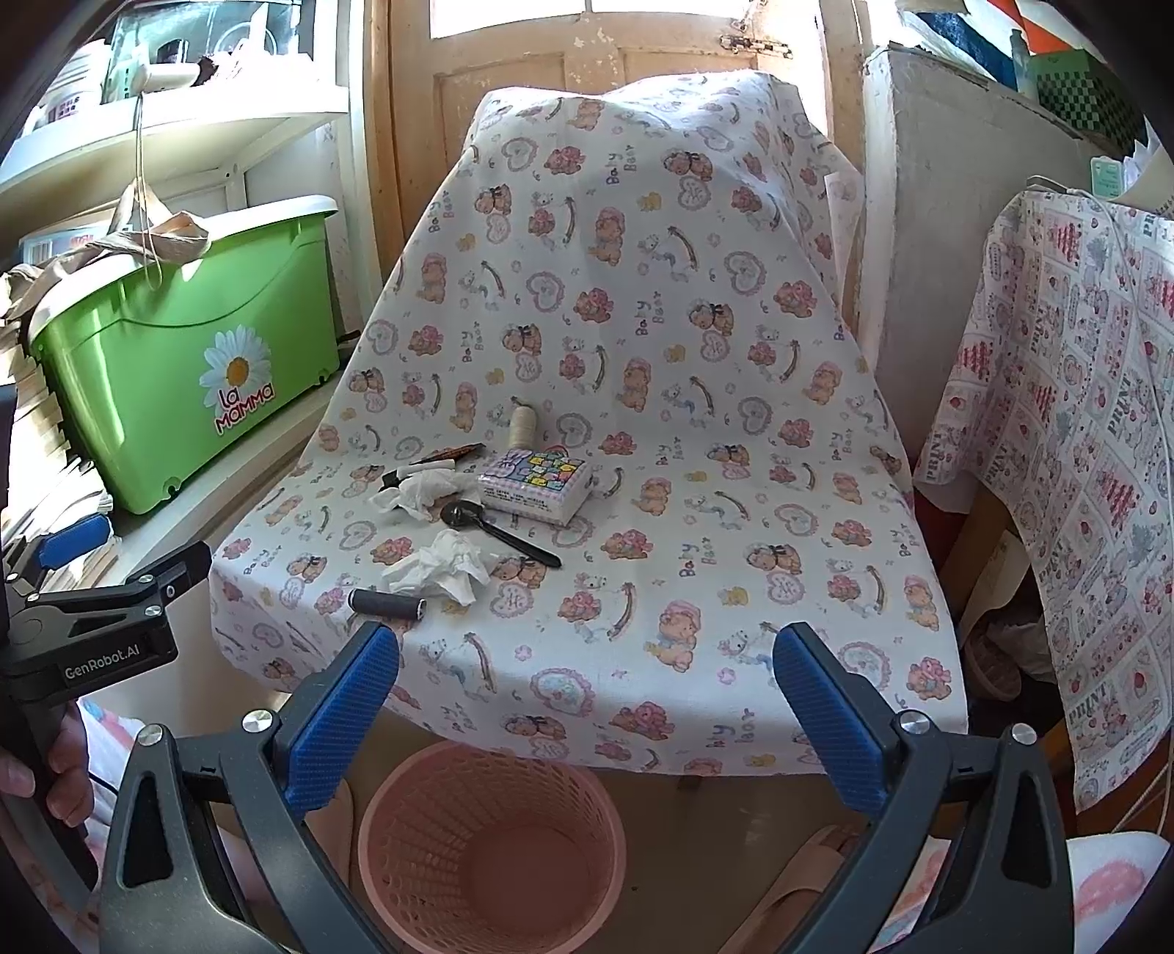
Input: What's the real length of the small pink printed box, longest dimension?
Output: The longest side of the small pink printed box is approximately 7.8 cm.
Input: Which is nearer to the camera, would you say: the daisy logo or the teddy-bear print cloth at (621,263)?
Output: Of the daisy logo and the teddy-bear print cloth at (621,263), nearest the camera position is the teddy-bear print cloth.
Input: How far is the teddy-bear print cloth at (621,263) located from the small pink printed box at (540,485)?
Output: Measured in 3D, the distance from the teddy-bear print cloth at (621,263) to the small pink printed box at (540,485) is 19.3 cm.
